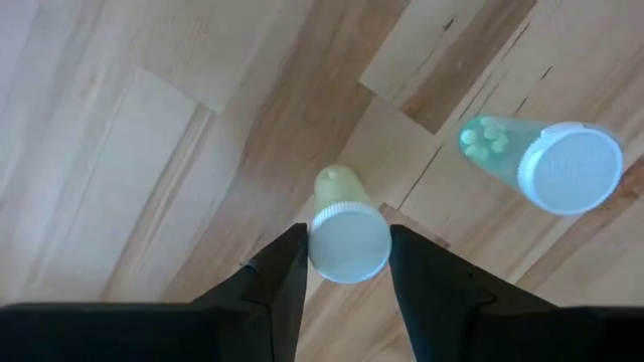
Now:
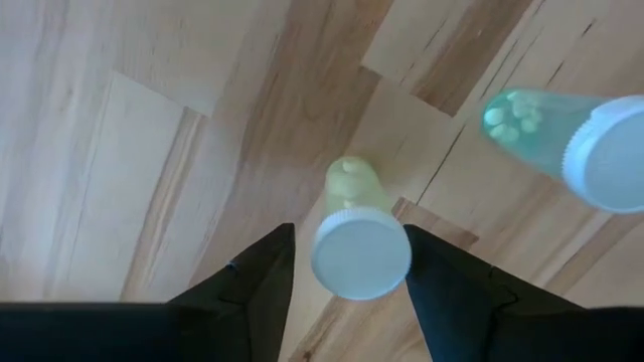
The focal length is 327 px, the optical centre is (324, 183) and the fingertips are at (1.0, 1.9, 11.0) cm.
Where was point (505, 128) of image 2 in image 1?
[477, 147]
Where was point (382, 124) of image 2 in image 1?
[373, 135]
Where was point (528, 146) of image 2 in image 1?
[496, 163]
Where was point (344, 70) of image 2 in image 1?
[344, 85]
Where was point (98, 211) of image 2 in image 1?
[99, 196]
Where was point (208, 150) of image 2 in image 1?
[214, 145]
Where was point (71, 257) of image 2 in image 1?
[65, 241]
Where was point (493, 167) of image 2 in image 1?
[466, 182]
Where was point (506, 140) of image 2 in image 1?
[478, 157]
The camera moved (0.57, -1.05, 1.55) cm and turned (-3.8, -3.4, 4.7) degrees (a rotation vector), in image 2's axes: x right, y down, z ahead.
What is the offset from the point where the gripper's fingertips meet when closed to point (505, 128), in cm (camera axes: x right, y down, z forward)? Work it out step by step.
Match in image 1: (477, 147)
Lens distortion: small
Without the rotation = (477, 147) rotated by (3.8, 3.4, -4.7) degrees = (499, 110)
Parallax in y = 110 - 128 = -18 px
Pixels from centre = 110 - 183 = -73 px
Depth = (focal length * move down - pixels from centre * move ahead) / parallax = (327 * (-1.05) - (-73) * 1.55) / (-18) = (-343.35 - (-113.15)) / (-18) = -230.2 / (-18) = 12.8 cm
Right of the camera = (x - centre x) * depth / focal length = (505 - 324) * 12.8 / 327 = 7.1 cm
Down from the camera = (y - centre y) * depth / focal length = (128 - 183) * 12.8 / 327 = -2.2 cm
Offset = (right, down, depth) - fingertips = (7.1, -2.2, 12.8) - (1.0, 1.9, 11.0) = (6.1, -4.1, 1.8) cm
Between the fingers? no
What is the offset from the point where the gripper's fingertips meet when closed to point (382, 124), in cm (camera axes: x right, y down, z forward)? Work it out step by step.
Match in image 1: (373, 135)
Lens distortion: small
Without the rotation = (373, 135) rotated by (3.8, 3.4, -4.7) degrees = (389, 107)
Parallax in y = 107 - 124 = -17 px
Pixels from centre = 107 - 183 = -76 px
Depth = (focal length * move down - pixels from centre * move ahead) / parallax = (327 * (-1.05) - (-76) * 1.55) / (-17) = (-343.35 - (-117.8)) / (-17) = -225.55 / (-17) = 13.3 cm
Right of the camera = (x - centre x) * depth / focal length = (382 - 324) * 13.3 / 327 = 2.4 cm
Down from the camera = (y - centre y) * depth / focal length = (124 - 183) * 13.3 / 327 = -2.4 cm
Offset = (right, down, depth) - fingertips = (2.4, -2.4, 13.3) - (1.0, 1.9, 11.0) = (1.4, -4.3, 2.3) cm
Between the fingers? no
